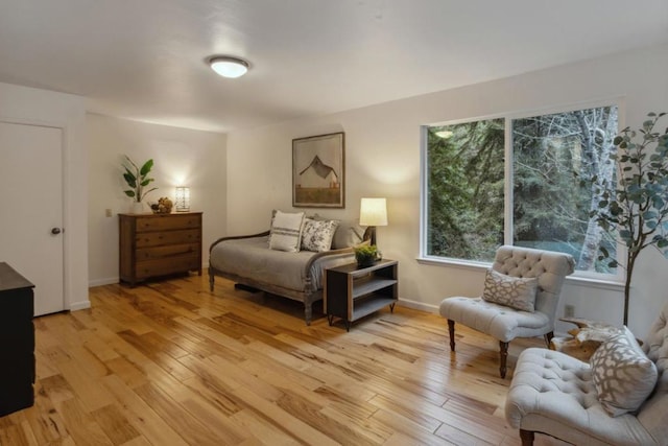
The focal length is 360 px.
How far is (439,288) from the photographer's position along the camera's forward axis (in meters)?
3.83

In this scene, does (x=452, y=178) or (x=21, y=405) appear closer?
(x=21, y=405)

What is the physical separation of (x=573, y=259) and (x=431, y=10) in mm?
2142

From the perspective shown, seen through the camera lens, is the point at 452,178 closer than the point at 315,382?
No

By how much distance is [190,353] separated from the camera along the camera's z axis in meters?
2.87

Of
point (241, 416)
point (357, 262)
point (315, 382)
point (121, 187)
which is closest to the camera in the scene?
point (241, 416)

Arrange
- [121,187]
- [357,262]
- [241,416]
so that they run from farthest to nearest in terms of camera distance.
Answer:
[121,187], [357,262], [241,416]

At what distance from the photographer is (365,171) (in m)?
4.35

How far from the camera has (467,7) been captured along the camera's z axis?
6.91 feet

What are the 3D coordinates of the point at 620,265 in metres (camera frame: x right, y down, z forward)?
(2.16, 0.32, 2.75)

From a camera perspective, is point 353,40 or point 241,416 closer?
point 241,416

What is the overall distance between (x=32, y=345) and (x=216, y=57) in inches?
90.3

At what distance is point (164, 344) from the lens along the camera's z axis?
10.0ft

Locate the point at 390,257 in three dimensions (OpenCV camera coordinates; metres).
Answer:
(0.65, 0.40, 4.19)

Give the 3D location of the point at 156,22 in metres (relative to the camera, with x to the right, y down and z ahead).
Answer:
(-1.11, -1.25, 2.27)

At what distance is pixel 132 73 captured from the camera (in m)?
3.21

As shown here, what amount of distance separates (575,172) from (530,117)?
2.07ft

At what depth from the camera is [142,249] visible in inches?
193

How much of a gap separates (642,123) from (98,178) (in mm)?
5926

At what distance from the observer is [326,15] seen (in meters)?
2.18

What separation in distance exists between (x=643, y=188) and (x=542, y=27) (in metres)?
1.21

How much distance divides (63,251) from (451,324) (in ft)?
13.0

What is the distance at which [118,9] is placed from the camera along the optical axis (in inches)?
83.4
